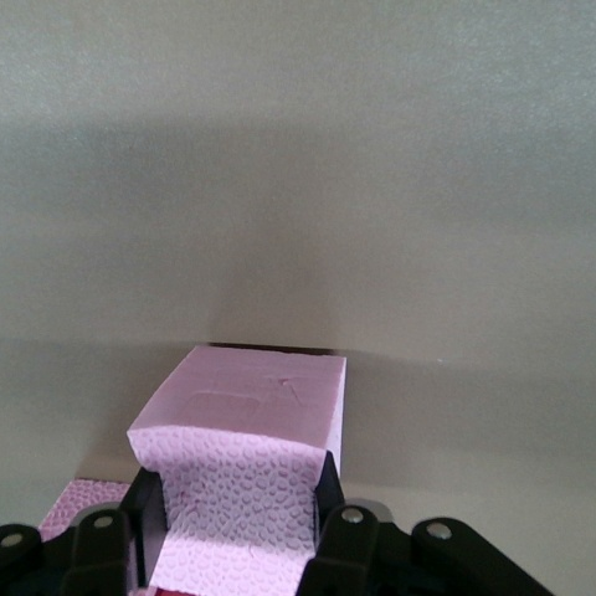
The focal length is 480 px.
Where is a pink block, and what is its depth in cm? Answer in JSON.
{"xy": [236, 431], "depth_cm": 13.1}
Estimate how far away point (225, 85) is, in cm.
16.1
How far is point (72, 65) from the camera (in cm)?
16.6
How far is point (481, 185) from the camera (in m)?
0.161
